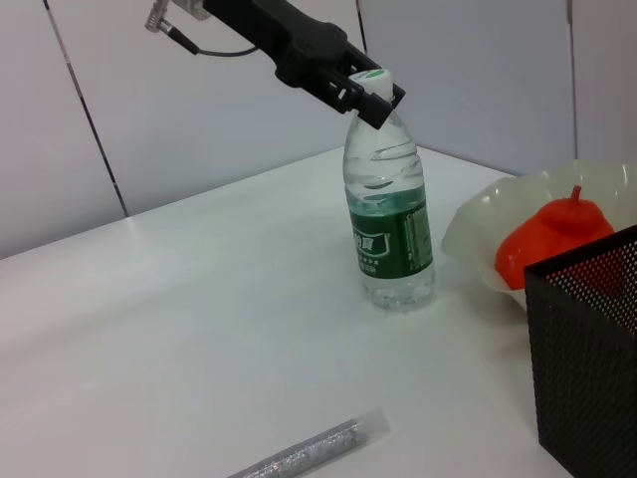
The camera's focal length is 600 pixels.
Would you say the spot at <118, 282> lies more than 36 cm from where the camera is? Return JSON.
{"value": true}
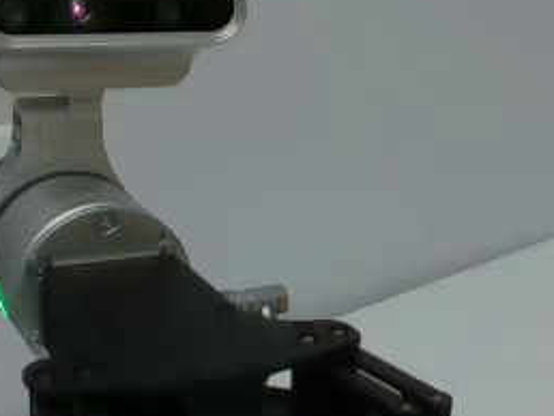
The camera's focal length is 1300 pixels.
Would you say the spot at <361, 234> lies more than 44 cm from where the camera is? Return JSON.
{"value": true}
